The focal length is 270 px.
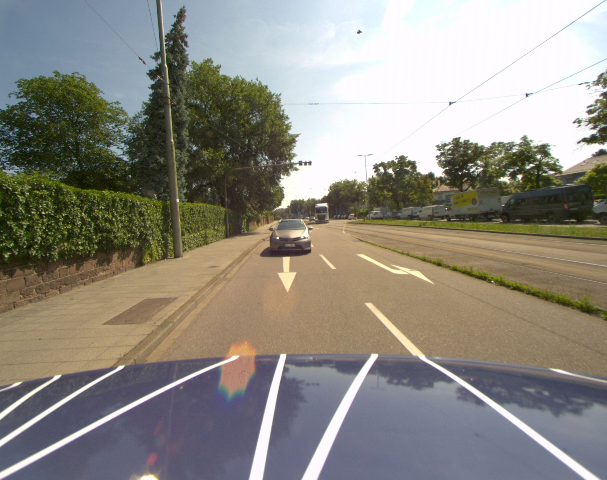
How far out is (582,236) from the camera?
11.8 meters

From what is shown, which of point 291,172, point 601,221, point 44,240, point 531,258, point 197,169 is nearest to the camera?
point 44,240

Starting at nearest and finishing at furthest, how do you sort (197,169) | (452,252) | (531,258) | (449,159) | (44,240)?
1. (44,240)
2. (531,258)
3. (452,252)
4. (197,169)
5. (449,159)

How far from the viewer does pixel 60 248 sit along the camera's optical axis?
5.38 meters

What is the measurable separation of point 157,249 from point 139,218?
5.65 ft

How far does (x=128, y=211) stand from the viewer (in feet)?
24.3

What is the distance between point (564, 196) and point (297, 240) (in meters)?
19.7

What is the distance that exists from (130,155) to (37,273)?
19810mm

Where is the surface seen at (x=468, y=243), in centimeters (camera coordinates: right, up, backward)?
(751, -10, -1307)

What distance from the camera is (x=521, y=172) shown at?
83.4 feet

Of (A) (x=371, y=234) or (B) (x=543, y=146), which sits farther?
(B) (x=543, y=146)

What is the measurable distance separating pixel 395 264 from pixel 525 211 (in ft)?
65.3

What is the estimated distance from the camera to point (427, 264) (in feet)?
28.6

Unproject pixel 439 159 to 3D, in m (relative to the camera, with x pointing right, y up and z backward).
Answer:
(16.84, 10.11, -34.57)

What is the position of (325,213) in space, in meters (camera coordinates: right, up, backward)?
(3.99, 5.12, -52.13)

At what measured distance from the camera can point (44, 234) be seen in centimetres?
485

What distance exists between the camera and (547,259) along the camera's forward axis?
28.2 ft

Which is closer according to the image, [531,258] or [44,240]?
[44,240]

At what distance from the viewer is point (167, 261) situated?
9.58 metres

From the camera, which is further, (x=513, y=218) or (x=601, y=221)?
(x=513, y=218)

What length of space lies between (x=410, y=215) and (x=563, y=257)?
121 ft

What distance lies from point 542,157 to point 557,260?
2162cm

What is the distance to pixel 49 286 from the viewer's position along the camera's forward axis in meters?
5.24
